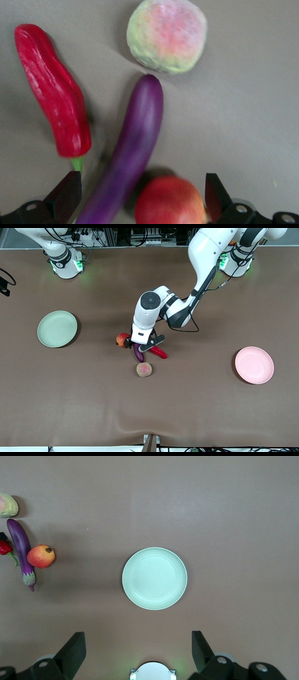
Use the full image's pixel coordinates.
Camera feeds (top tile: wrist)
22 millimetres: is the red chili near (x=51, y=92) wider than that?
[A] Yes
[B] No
[A] Yes

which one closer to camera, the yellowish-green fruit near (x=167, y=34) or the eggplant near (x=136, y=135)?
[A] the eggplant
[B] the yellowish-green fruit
[B] the yellowish-green fruit

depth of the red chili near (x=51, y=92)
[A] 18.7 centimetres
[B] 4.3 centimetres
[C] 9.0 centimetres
[A] 18.7 centimetres

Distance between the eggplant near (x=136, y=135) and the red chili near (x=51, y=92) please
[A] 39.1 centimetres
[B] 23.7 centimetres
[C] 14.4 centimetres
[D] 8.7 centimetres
[D] 8.7 centimetres

